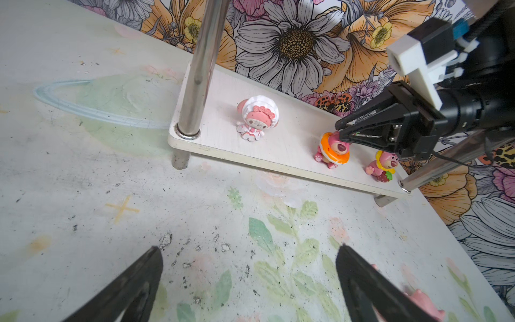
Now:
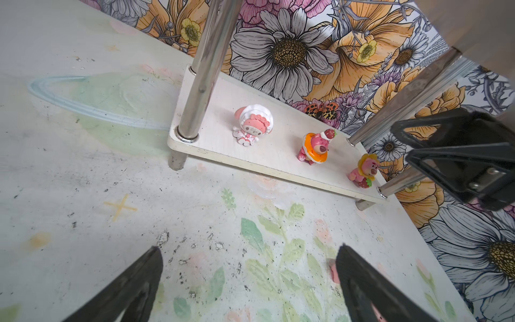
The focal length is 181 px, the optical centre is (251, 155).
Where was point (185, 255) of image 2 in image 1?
[189, 258]
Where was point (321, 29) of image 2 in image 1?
[329, 15]
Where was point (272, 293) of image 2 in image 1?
[284, 298]
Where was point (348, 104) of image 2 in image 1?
[362, 94]
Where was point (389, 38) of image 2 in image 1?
[406, 19]
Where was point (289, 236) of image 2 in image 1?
[301, 236]
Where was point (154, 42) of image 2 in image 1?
[159, 43]
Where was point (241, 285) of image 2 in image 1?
[250, 290]
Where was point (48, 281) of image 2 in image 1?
[47, 286]
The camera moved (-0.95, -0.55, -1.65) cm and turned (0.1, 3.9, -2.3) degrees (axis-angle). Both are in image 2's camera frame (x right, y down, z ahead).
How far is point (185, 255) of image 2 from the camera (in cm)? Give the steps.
In image 1: (189, 258)
Lens distortion: small, but non-square pixels can throw off triangulation
Estimated depth ≈ 21.2 cm
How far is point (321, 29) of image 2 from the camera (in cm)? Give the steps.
In image 1: (329, 15)
Lens distortion: small, but non-square pixels can throw off triangulation
Estimated depth ≈ 52.4 cm
